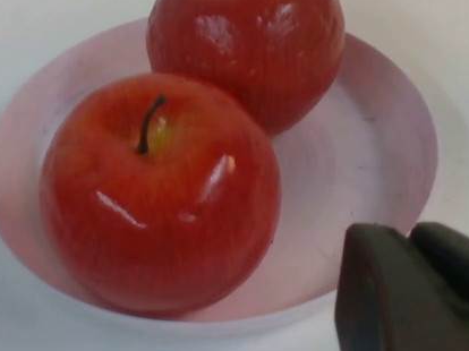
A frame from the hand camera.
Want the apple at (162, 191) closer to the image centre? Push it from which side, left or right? left
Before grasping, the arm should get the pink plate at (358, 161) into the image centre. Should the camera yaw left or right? right
